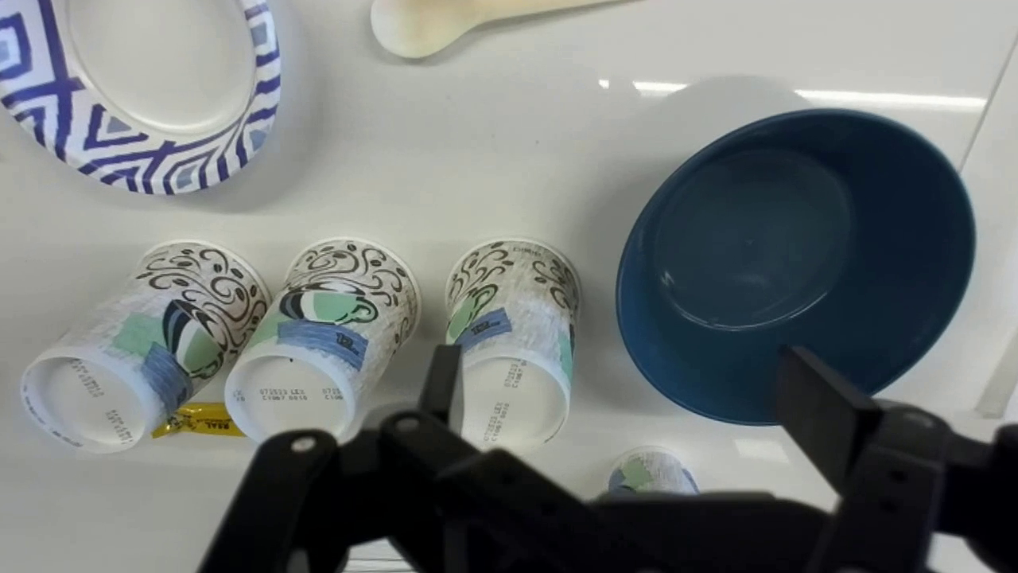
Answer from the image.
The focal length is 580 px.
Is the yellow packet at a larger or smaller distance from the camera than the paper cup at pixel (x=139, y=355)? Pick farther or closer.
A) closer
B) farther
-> B
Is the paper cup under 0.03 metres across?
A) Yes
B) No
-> B
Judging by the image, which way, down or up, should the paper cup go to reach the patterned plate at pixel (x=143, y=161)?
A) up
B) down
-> A
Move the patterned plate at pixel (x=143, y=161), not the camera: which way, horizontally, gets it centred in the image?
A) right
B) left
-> A
